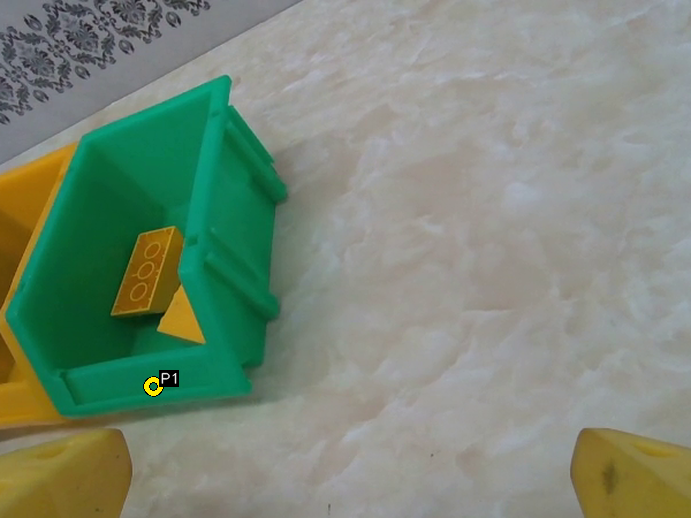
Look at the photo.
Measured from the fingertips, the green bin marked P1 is 171mm away.
